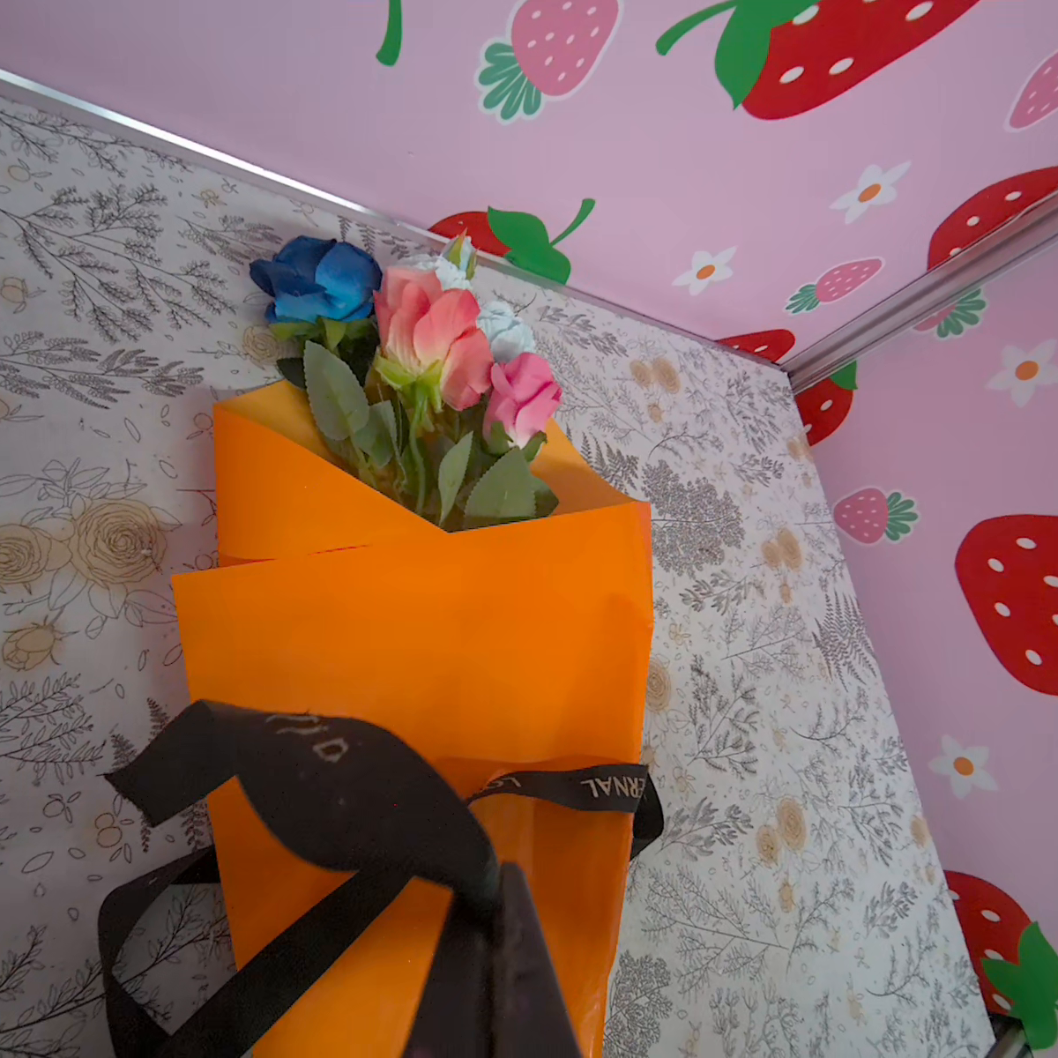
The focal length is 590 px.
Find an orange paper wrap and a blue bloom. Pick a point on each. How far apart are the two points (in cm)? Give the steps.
Orange paper wrap: pixel (479, 641), depth: about 33.6 cm
Blue bloom: pixel (320, 277), depth: about 33.1 cm
Offset in the image plane: about 21.1 cm
Depth offset = 33.6 - 33.1 = 0.5 cm
Distance = sqrt(offset in the image plane^2 + depth offset^2) = sqrt(21.1^2 + 0.5^2) = 21.1 cm
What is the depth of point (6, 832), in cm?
23.7
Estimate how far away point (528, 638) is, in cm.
35.0
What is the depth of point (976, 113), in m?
0.488
